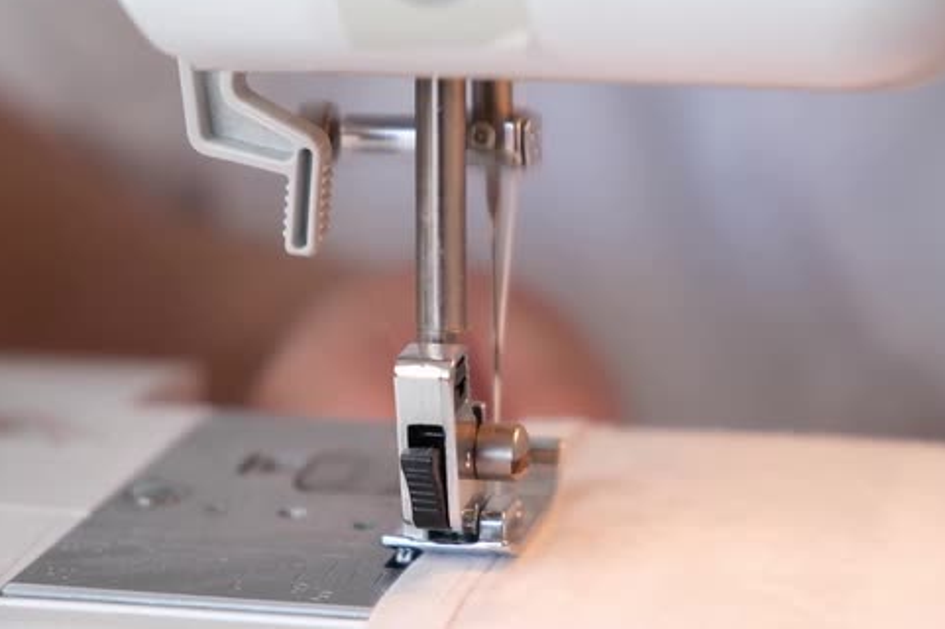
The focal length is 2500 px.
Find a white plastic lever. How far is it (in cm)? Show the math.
Position in the image: (262, 146)
Endpoints: (183, 61), (329, 217)
Size in pixels = √((329 − 183)² + (217 − 61)²) = 214 px
Actual size ≈ 2.9 cm
Distance = focal length × actual size / size in pixels = 2500 × 2.9 / 214 = 33.9 cm
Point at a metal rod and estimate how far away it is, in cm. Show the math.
Position in the image: (441, 207)
Endpoints: (441, 79), (441, 341)
Size in pixels = 341 − 79 = 262 px
Actual size ≈ 3.6 cm
Distance = focal length × actual size / size in pixels = 2500 × 3.6 / 262 = 34.4 cm
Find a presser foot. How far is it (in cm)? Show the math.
Position in the image: (462, 460)
Endpoints: (413, 344), (501, 553)
Size in pixels = √((501 − 413)² + (553 − 344)²) = 227 px
Actual size ≈ 3.2 cm
Distance = focal length × actual size / size in pixels = 2500 × 3.2 / 227 = 35.2 cm
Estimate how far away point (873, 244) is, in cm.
50.5
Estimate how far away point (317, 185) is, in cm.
34.3
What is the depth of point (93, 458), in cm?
40.2
